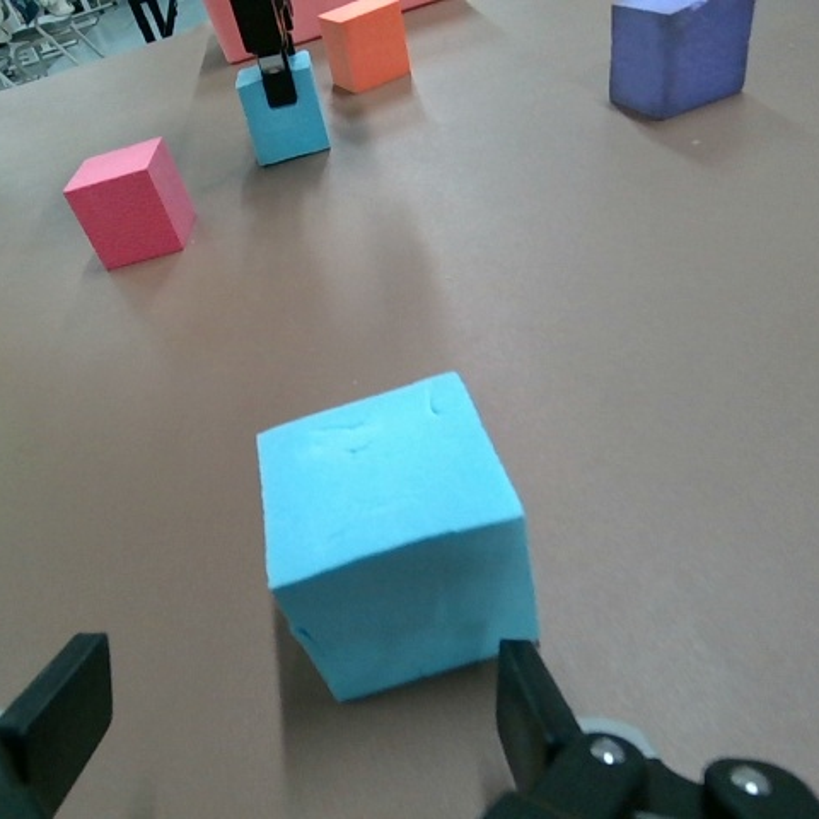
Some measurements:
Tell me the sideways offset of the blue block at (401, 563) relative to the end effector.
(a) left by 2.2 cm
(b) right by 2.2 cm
(b) right by 2.2 cm
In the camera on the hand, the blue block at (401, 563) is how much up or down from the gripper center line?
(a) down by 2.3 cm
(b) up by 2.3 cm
(b) up by 2.3 cm
